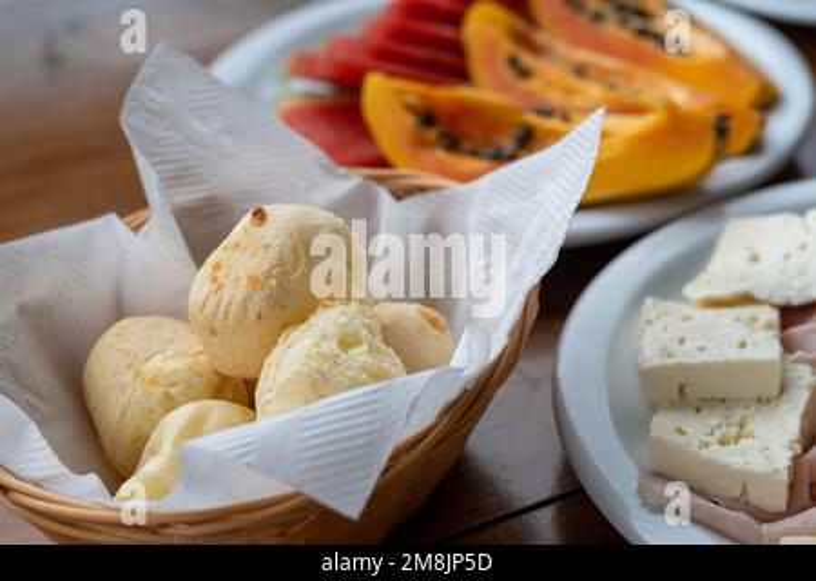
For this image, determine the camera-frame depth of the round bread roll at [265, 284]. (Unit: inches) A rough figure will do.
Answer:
22 in.
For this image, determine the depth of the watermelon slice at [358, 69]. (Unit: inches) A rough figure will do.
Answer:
34 in.
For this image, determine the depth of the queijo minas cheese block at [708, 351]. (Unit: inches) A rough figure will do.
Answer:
24 in.
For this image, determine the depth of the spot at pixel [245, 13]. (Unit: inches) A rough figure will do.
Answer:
41 in.
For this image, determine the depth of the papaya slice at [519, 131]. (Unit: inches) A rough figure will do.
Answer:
32 in.
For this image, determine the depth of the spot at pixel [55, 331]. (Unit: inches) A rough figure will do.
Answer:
24 in.
